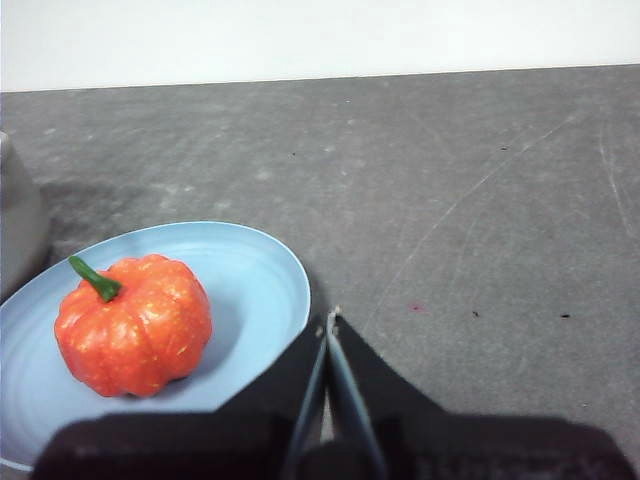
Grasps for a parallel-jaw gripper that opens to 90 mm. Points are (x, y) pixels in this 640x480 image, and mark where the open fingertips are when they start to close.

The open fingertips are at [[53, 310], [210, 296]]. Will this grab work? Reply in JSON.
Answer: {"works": true}

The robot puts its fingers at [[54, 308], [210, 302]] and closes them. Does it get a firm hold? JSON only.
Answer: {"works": true}

